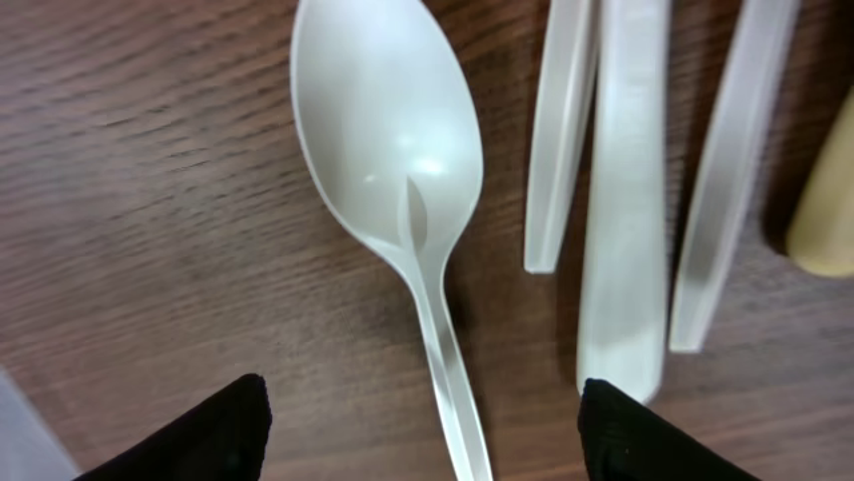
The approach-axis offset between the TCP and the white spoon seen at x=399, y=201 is 22mm.
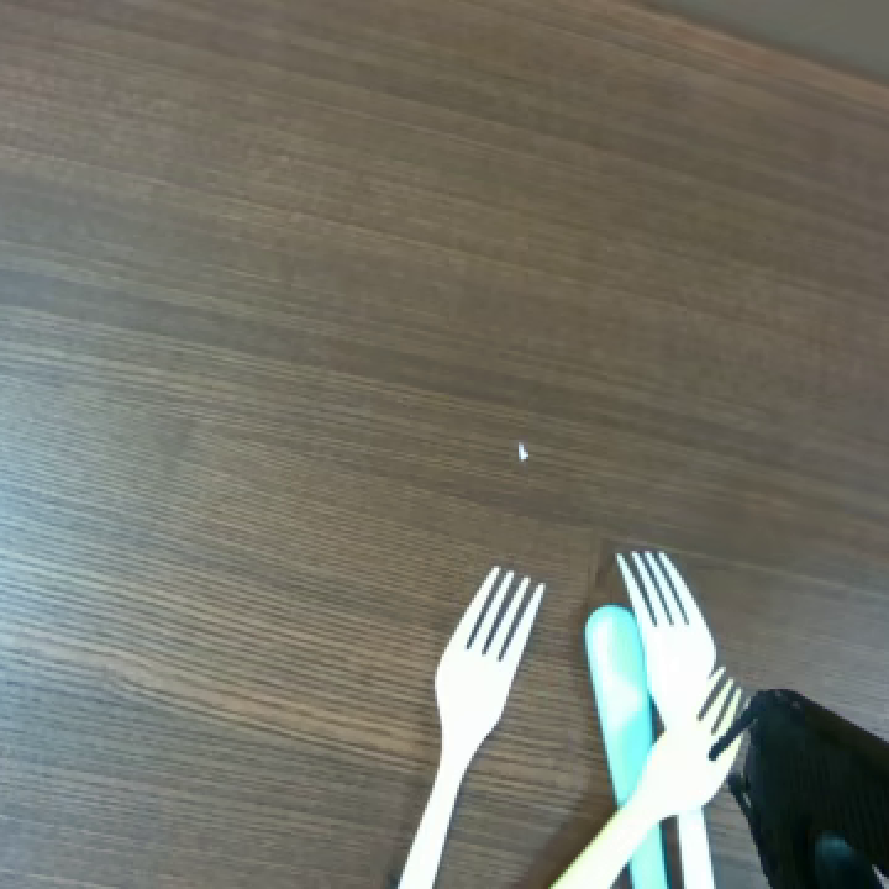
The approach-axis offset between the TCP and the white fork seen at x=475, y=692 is 147mm.
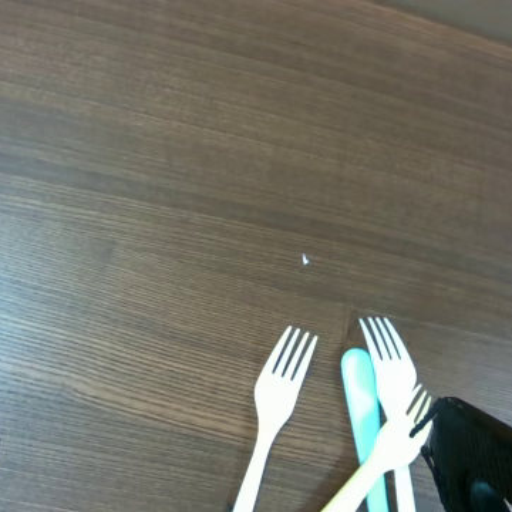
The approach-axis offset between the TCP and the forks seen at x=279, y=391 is 150mm.
